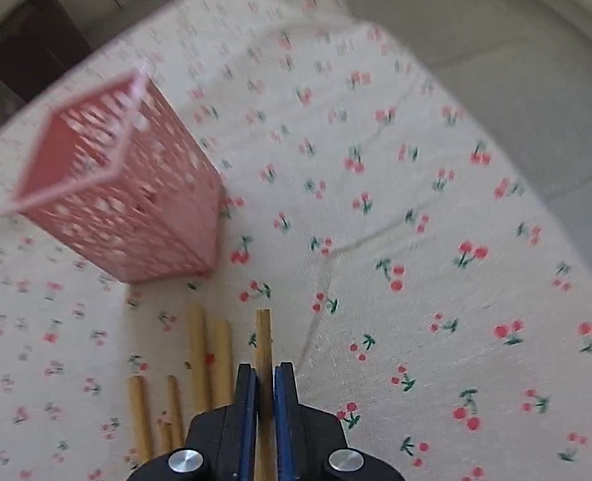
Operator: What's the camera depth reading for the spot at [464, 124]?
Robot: 245 mm
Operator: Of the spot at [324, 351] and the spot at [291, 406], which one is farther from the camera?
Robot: the spot at [324, 351]
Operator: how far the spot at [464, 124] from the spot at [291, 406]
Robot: 214 mm
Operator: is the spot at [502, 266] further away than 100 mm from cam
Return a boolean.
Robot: true
